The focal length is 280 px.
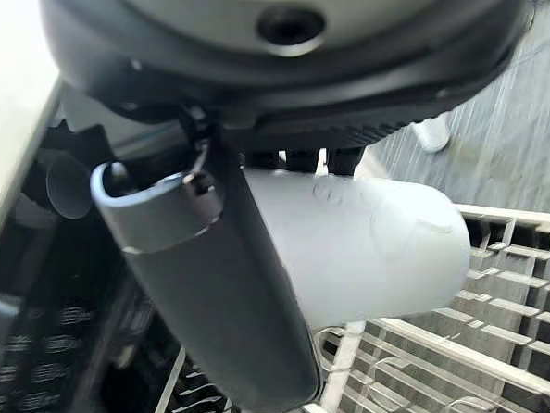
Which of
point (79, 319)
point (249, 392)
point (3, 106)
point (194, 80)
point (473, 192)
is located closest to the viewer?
point (194, 80)

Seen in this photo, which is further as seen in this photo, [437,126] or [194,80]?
[437,126]

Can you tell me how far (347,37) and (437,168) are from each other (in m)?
0.726

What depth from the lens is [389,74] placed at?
46 mm

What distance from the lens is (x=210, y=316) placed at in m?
0.068

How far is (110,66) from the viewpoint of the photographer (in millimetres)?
44

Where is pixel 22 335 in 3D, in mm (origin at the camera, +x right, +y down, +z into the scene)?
(-173, 88, 182)

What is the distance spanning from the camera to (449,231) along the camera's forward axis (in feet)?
0.395

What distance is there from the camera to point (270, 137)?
61 mm

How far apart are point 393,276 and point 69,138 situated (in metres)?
0.210

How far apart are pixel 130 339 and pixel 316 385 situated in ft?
0.712

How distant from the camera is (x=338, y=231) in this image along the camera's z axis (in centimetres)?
10.2

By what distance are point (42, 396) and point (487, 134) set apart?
817 millimetres

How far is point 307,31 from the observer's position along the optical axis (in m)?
0.042

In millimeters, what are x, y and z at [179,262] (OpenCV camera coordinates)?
(-21, 12, 60)

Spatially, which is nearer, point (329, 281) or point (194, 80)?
point (194, 80)

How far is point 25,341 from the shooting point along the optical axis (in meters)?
0.184
